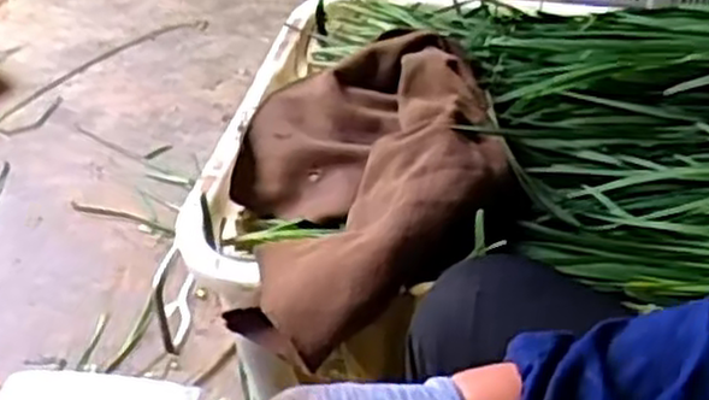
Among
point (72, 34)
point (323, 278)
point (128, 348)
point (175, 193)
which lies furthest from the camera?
point (72, 34)

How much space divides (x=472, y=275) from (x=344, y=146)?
267mm

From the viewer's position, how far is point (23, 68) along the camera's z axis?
64.40 inches

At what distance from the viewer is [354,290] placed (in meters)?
0.669

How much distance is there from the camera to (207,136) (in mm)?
1464

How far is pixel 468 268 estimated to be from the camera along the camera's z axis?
0.616m

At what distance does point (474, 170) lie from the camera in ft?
2.480

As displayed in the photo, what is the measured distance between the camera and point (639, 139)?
83.7 centimetres

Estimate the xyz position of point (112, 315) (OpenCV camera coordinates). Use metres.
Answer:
(-0.324, 0.154, 1.184)

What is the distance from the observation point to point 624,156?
32.67 inches

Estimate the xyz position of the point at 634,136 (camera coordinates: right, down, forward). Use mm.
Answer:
(262, -59, 839)

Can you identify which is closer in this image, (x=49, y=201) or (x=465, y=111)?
(x=465, y=111)

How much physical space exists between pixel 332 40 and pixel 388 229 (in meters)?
0.370

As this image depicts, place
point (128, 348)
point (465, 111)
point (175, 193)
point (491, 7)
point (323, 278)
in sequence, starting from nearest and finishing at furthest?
1. point (323, 278)
2. point (465, 111)
3. point (491, 7)
4. point (128, 348)
5. point (175, 193)

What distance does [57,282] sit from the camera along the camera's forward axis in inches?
48.67

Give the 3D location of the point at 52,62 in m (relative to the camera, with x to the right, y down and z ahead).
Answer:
(-0.558, -0.254, 1.658)

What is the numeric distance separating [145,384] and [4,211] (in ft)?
2.219

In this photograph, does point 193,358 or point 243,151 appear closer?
point 243,151

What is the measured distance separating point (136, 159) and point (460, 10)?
2.086ft

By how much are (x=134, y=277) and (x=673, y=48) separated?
75.0cm

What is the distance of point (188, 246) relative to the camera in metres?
0.758

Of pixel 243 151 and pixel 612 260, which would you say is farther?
pixel 243 151

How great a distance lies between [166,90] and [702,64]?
97.4cm
